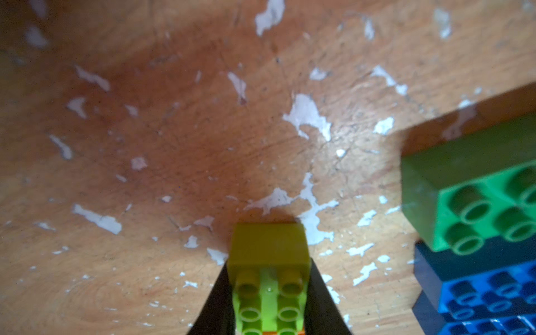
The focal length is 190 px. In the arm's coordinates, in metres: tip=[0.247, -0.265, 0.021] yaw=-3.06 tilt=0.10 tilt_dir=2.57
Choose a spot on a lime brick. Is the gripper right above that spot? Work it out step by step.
Lime brick: at (268, 249)
Spot straight below the gripper: (270, 268)
Error right in the picture ≈ -0.002 m
Error up in the picture ≈ 0.026 m
Picture right, in the arm's axes = (cos(yaw), sin(yaw)) = (cos(-3.06), sin(-3.06)) = (-0.997, -0.082)
Picture up, in the arm's axes = (-sin(yaw), cos(yaw)) = (0.082, -0.997)
Move = error right × picture right + error up × picture up = -0.002 × (-0.997, -0.082) + 0.026 × (0.082, -0.997) = (0.004, -0.026) m
Goal = tip + move = (0.247, -0.265) + (0.004, -0.026) = (0.251, -0.291) m
Distance to move = √(0.004² + (-0.026)²) = 0.026 m
Lined up (within 0.02 m)? 0.026 ≥ 0.02, so no
